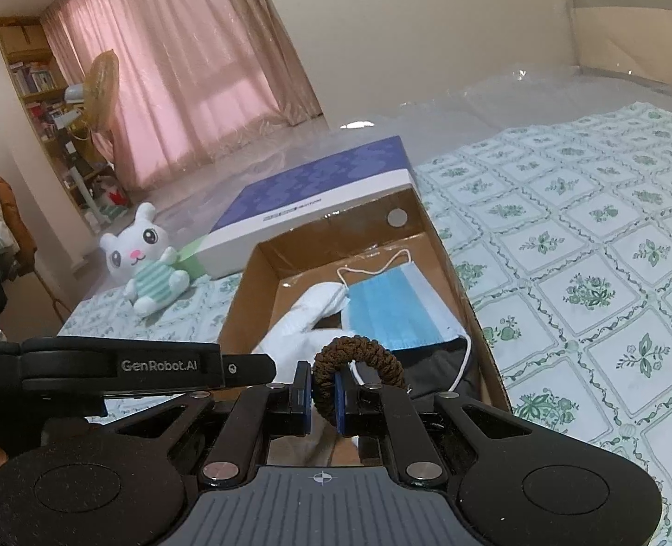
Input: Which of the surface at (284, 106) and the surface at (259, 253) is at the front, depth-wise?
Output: surface at (259, 253)
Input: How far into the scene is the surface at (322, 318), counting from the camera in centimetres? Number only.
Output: 34.5
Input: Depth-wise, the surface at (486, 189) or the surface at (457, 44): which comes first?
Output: surface at (486, 189)
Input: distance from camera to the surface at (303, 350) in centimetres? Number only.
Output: 27.2
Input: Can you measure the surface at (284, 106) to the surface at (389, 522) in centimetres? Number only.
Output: 205.7
